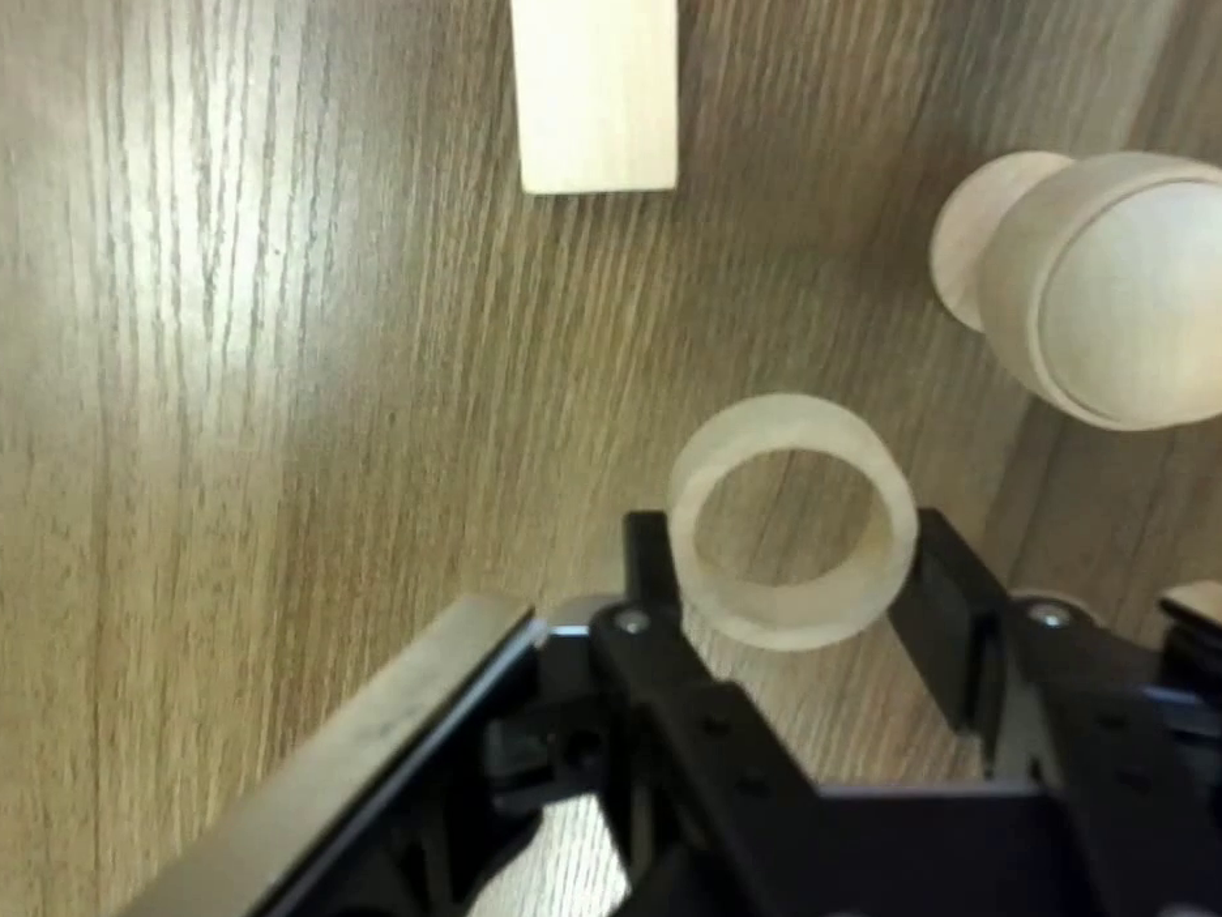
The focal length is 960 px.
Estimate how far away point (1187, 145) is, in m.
0.211
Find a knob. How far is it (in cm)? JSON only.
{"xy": [1179, 298], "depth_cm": 14.7}
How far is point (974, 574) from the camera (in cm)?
14.3
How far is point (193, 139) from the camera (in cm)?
19.9
